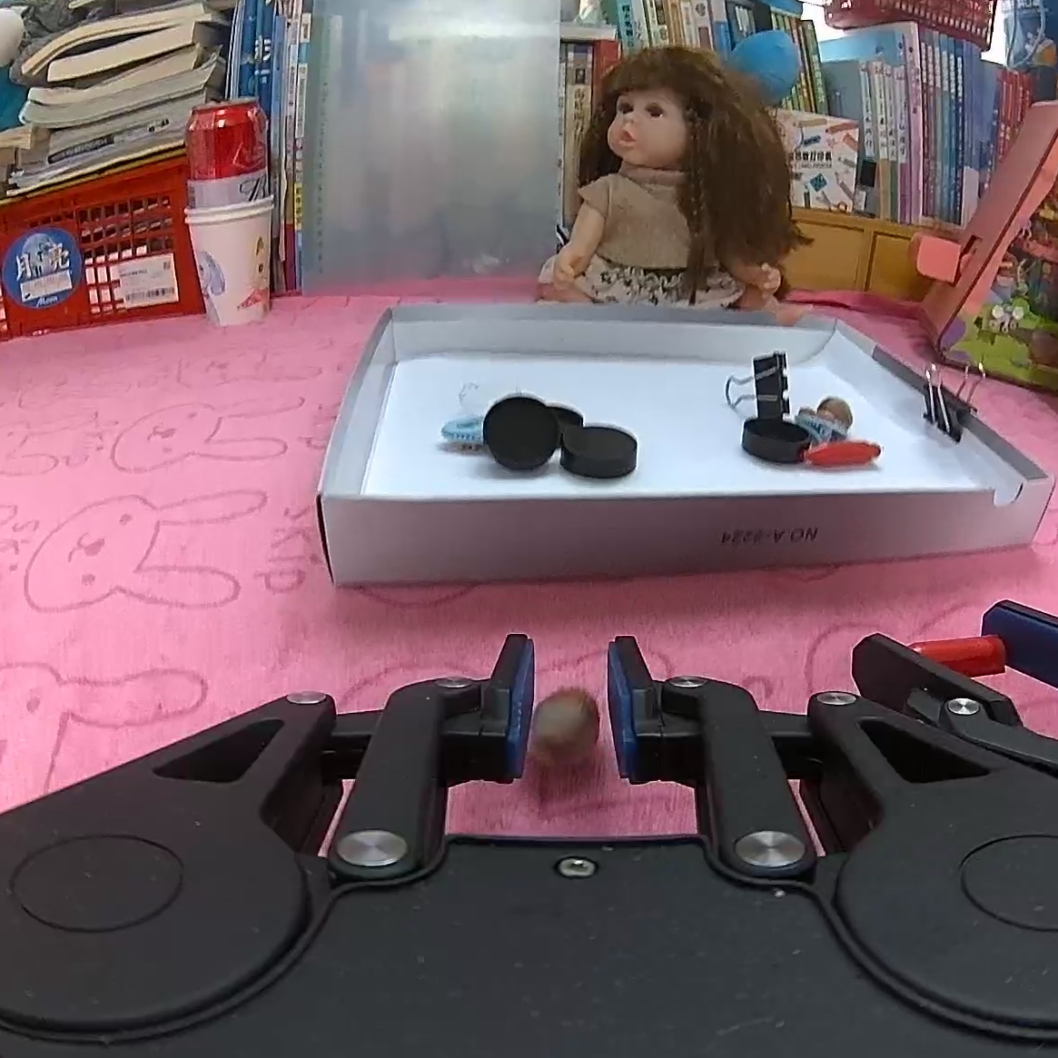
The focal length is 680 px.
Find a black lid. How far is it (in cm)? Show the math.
Position in the image: (601, 454)
Edges: (561, 452), (636, 452)
Apparent span = 636 - 561 = 75 px
True span ≈ 3.2 cm
Depth = focal length · true span / apparent span = 680 · 3.2 / 75 = 29.0 cm
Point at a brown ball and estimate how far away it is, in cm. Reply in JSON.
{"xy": [566, 720], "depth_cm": 15.9}
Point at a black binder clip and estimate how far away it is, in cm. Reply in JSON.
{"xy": [949, 409], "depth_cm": 32.3}
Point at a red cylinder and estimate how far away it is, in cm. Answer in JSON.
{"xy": [222, 134], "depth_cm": 40.9}
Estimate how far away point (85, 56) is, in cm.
38.2
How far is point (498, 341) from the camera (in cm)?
41.4
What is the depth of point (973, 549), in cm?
25.7
